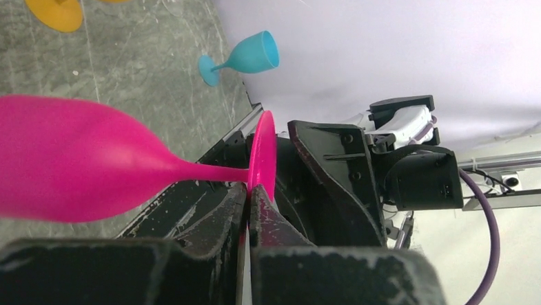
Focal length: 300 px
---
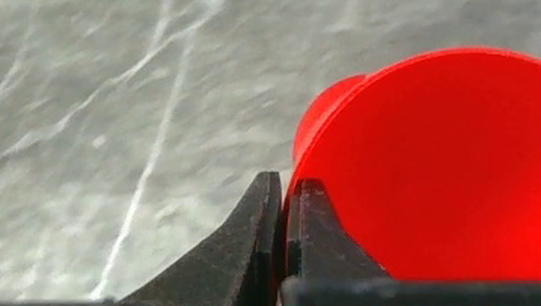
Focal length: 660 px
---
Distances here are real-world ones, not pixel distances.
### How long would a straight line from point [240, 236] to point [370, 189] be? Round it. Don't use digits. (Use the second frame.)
five centimetres

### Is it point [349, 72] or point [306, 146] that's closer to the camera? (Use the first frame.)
point [306, 146]

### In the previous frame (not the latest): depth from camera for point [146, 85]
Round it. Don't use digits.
fifty-one centimetres

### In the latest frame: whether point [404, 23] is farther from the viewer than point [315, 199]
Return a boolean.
true

